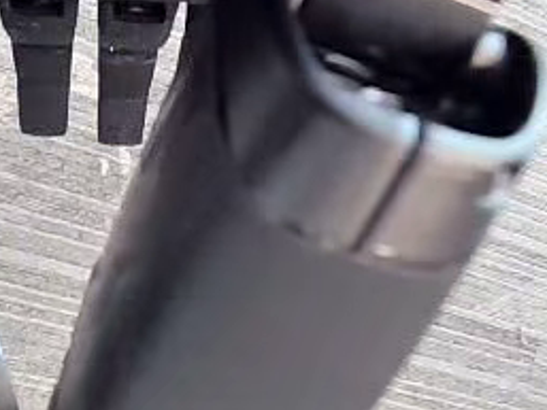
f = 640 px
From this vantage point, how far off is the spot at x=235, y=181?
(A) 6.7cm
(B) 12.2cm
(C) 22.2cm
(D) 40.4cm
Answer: A
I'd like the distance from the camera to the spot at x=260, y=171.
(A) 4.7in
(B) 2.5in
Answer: B
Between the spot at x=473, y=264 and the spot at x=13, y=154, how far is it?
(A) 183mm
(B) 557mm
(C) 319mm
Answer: B
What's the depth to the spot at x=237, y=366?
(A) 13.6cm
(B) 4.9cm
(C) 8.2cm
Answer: C
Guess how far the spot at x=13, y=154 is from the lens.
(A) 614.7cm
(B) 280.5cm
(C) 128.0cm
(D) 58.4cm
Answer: D
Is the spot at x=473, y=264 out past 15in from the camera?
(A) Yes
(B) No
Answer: A
